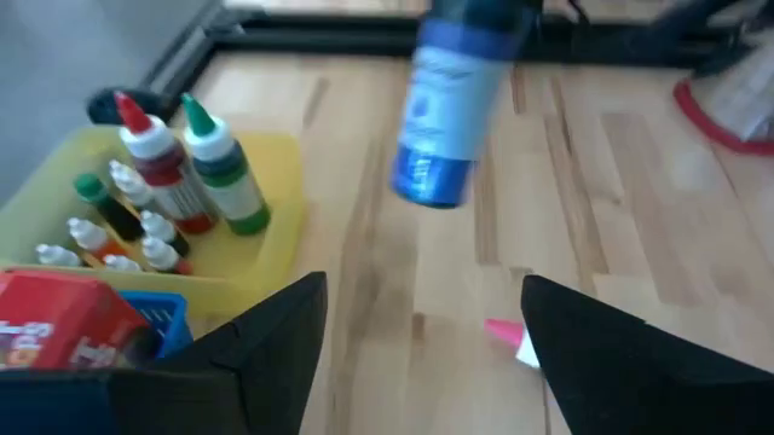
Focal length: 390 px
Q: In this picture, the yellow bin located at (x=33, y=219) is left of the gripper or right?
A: Left.
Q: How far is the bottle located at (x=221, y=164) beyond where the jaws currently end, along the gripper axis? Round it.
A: 0.16 m.
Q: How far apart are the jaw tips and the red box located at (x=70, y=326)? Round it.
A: 0.14 m.
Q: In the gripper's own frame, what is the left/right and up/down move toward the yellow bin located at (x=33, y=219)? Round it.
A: 0.26 m to the left, 0.04 m down.
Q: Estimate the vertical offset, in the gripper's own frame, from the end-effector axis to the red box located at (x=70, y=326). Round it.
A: 0.03 m down.
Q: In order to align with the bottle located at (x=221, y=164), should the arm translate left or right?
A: Left.
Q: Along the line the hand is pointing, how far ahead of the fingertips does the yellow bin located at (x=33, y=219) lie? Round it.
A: 0.16 m.
